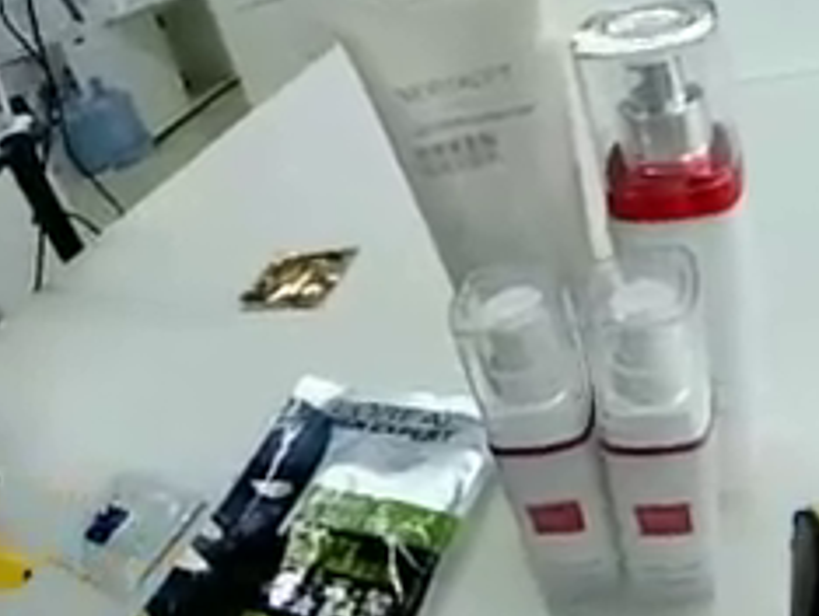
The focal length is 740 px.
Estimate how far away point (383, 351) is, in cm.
37.3
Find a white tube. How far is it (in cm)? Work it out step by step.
Location: (460, 64)
Edges: (396, 157), (569, 112)
Span in pixels = sqrt((569 - 396)^2 + (157 - 112)^2) = 179 px
Physical span ≈ 5.0 cm
Distance from the camera = focal length * physical span / span in pixels = 740 * 5.0 / 179 = 20.7 cm
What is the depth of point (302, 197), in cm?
59.0
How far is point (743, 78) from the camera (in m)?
0.50
